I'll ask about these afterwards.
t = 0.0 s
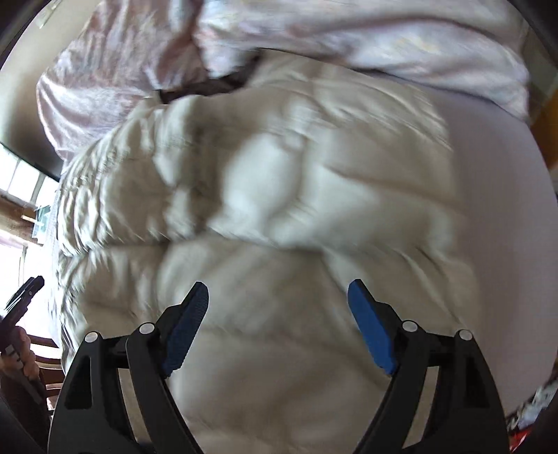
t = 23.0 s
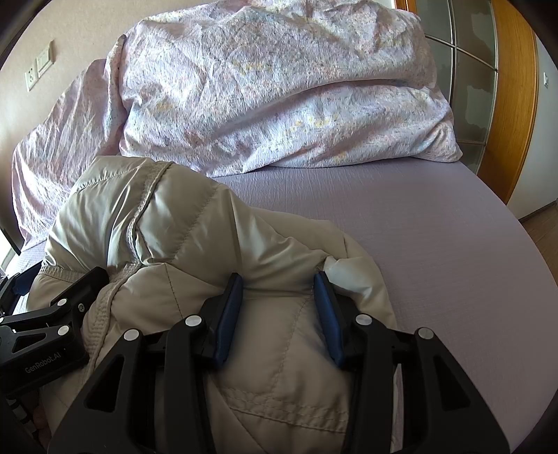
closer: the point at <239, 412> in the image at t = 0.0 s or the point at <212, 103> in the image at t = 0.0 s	the point at <239, 412> in the image at t = 0.0 s
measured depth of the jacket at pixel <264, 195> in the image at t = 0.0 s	0.15 meters
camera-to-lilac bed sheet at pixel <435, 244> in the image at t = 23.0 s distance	0.17 meters
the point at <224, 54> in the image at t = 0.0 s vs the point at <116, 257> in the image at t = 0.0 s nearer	the point at <116, 257> in the image at t = 0.0 s
